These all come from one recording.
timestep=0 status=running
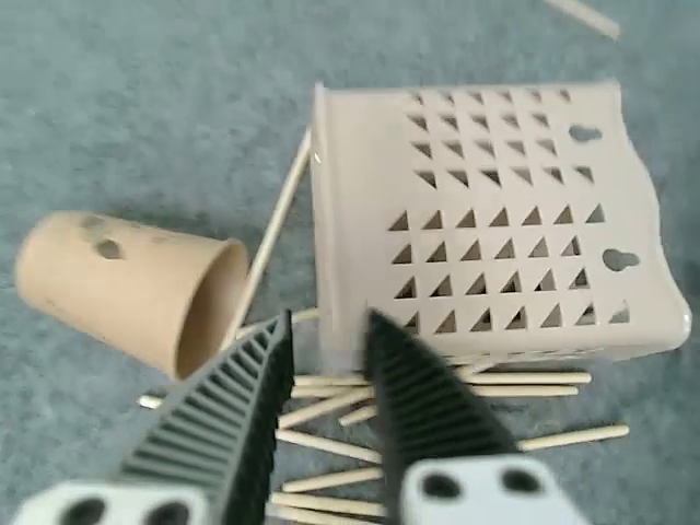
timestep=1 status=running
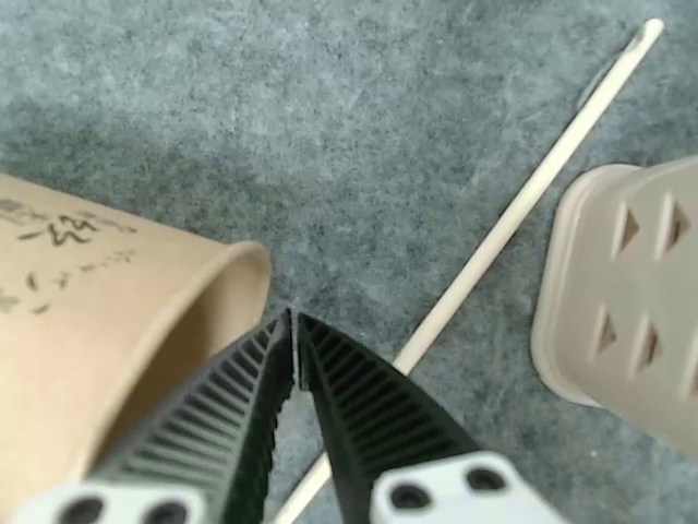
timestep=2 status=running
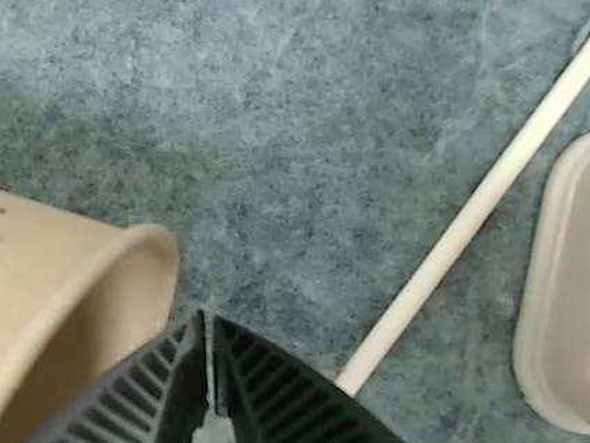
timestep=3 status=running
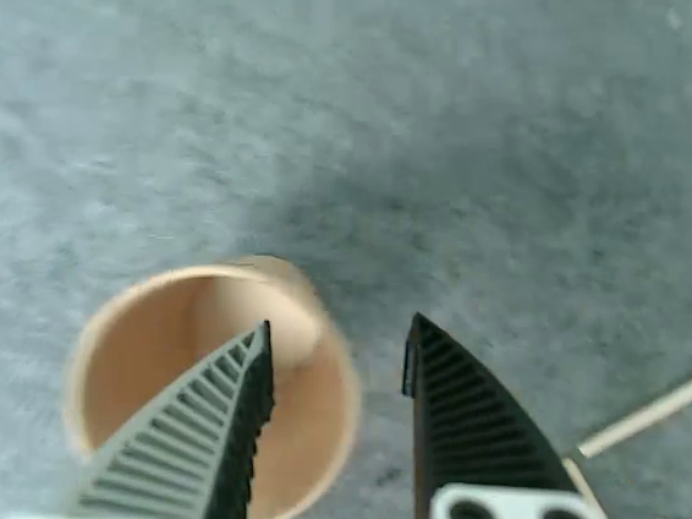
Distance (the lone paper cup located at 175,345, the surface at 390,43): 137 mm
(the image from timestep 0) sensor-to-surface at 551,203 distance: 160 mm
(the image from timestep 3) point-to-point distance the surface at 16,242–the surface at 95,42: 83 mm
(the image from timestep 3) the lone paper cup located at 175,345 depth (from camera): 197 mm
